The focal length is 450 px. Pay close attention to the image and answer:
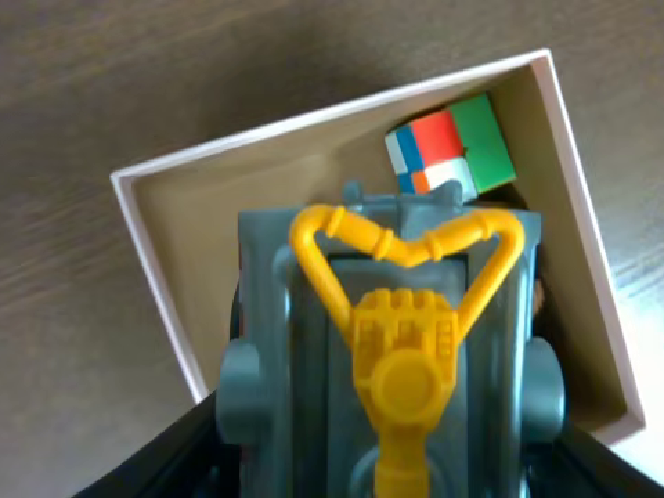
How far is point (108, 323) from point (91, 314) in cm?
1.0

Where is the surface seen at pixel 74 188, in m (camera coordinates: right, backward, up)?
(-0.144, -0.266, 0.034)

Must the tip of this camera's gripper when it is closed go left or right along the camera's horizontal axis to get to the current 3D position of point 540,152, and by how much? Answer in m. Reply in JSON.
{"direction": "right", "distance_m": 0.092}

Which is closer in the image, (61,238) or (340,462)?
(340,462)

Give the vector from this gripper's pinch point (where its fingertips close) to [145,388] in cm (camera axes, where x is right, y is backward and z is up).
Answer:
(-11.7, -17.9, -4.8)

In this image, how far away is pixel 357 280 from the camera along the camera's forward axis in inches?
2.81

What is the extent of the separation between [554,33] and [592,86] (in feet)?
0.151

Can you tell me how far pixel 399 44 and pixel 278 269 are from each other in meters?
0.256

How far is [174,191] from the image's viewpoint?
26.6 cm

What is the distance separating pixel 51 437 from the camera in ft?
0.885

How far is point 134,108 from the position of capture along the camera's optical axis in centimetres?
26.8

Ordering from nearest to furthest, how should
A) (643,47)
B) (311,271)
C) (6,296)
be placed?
1. (311,271)
2. (6,296)
3. (643,47)

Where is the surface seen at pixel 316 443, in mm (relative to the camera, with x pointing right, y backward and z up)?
(-2, -71, -31)

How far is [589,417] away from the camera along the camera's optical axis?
0.766ft

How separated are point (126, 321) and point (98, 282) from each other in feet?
0.088

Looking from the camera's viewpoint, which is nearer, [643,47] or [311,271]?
[311,271]

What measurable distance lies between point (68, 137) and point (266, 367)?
0.251m

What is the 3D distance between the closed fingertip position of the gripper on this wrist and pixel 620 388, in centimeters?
19.5

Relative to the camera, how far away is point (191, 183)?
0.859 ft

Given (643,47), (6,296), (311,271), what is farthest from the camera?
(643,47)

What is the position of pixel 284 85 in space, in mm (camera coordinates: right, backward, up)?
(-28, -277, 100)

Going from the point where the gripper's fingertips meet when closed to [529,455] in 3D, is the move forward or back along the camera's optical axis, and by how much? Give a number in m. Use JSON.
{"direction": "back", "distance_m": 0.024}

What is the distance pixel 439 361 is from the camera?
59mm

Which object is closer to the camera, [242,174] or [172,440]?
[172,440]

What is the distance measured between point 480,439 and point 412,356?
0.022m

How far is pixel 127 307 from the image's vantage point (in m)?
0.272

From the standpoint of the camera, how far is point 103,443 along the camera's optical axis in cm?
27.3
